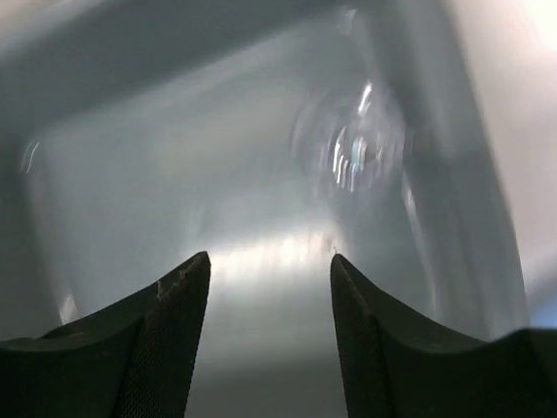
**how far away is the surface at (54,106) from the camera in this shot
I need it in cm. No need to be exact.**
Its depth is about 42 centimetres.

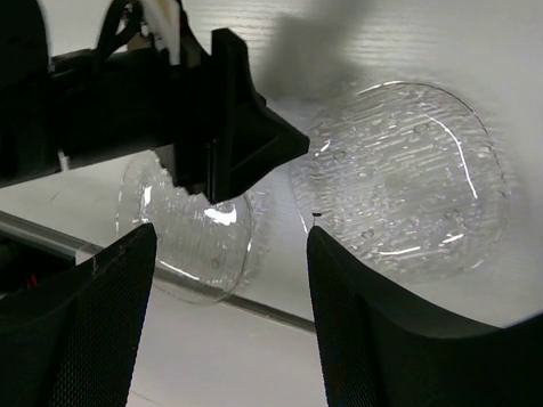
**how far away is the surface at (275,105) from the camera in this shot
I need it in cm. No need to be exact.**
Its depth is about 36 centimetres.

